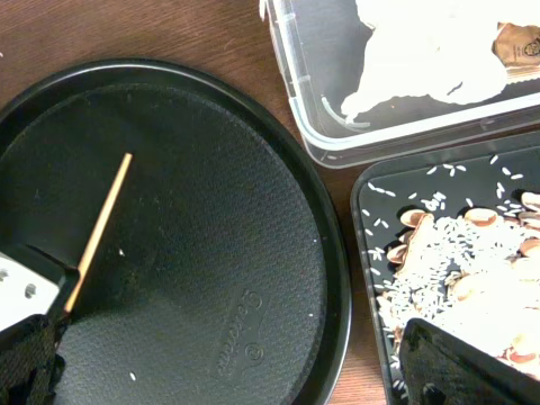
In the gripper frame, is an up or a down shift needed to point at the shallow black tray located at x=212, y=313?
down

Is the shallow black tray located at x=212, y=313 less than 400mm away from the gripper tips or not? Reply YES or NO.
YES

